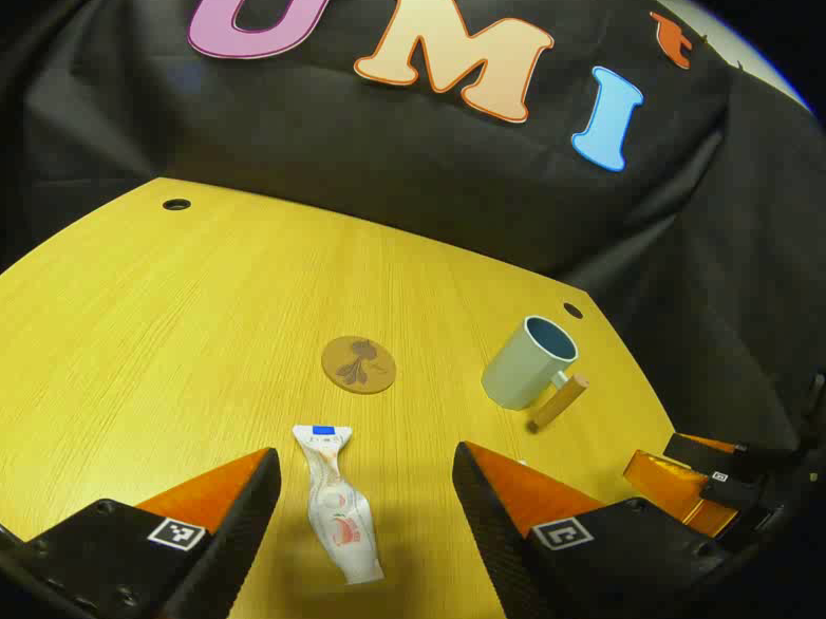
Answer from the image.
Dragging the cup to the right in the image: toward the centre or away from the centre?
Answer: away from the centre
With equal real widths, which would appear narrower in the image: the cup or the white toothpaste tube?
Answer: the cup
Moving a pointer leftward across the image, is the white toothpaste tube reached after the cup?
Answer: yes
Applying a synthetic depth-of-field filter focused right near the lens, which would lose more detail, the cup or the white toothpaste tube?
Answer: the cup
